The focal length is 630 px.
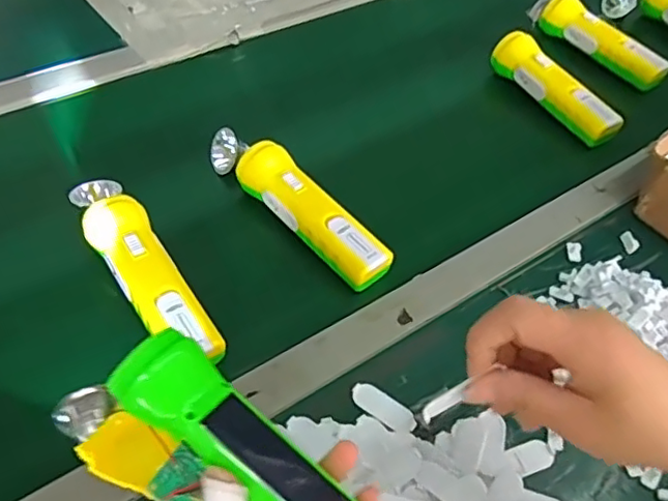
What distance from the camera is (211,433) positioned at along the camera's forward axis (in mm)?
296

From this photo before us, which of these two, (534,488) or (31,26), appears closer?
(534,488)

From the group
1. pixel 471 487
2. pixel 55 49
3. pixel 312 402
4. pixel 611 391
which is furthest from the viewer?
pixel 55 49

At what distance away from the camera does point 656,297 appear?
1.710 feet

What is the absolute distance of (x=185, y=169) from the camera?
2.254ft

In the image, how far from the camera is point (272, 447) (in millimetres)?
310

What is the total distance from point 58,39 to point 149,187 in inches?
9.08

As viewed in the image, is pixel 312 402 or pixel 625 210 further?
pixel 625 210

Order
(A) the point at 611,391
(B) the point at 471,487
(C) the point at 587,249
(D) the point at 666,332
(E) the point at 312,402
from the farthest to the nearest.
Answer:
(C) the point at 587,249
(D) the point at 666,332
(E) the point at 312,402
(B) the point at 471,487
(A) the point at 611,391

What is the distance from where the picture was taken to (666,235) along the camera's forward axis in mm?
602

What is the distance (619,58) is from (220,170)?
51.3 cm

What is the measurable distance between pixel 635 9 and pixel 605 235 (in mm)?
457

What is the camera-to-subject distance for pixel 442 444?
0.44m

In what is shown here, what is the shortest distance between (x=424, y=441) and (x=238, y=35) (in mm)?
548

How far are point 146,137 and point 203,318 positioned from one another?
0.969 ft

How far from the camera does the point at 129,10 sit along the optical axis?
77.0cm

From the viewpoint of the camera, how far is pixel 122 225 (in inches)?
19.66

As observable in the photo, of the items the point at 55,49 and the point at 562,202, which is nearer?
the point at 562,202

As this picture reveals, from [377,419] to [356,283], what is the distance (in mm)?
119

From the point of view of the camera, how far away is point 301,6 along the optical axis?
2.729ft

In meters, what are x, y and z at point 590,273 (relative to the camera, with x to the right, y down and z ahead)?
(0.223, 0.020, 0.553)

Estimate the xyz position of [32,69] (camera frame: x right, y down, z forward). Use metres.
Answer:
(-0.333, -0.200, 0.679)

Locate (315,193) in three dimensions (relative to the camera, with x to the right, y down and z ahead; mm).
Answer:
(-17, -51, 555)
